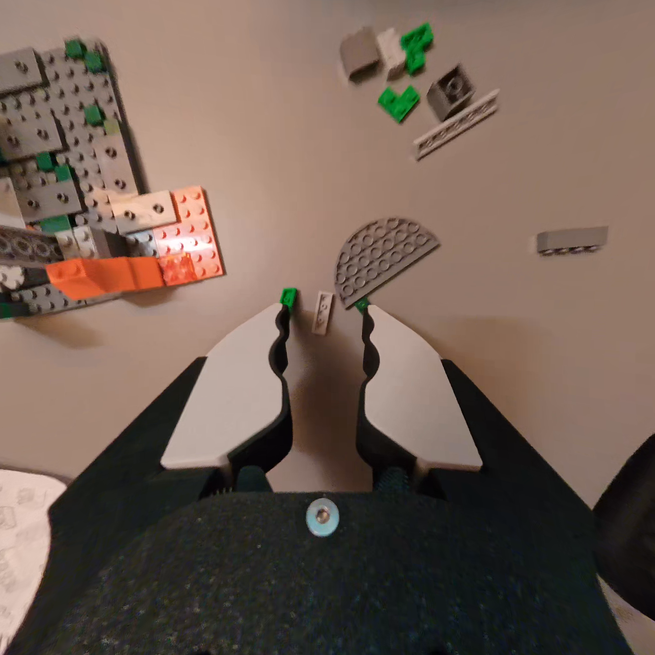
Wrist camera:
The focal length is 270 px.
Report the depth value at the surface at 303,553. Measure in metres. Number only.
0.045

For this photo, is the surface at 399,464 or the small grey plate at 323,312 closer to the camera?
surface at 399,464

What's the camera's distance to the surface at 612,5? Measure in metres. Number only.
0.141

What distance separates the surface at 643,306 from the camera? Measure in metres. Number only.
0.159

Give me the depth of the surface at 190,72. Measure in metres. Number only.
0.147

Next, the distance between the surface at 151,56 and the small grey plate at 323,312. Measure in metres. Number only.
0.163

